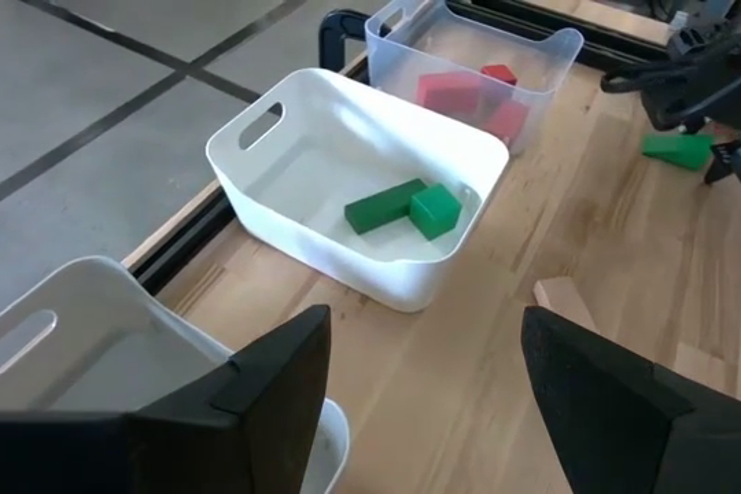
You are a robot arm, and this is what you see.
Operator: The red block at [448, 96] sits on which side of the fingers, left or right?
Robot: Right
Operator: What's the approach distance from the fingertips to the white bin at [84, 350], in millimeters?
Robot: 147 mm
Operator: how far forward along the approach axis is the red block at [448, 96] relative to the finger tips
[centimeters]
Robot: 36.0 cm
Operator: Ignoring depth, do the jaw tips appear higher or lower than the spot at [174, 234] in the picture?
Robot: Lower
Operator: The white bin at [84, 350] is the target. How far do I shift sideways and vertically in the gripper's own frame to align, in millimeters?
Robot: 210 mm to the left and 101 mm down
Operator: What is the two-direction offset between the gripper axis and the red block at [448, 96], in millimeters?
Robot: 41 mm to the right and 50 mm up
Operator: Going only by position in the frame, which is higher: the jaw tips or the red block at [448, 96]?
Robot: The red block at [448, 96]
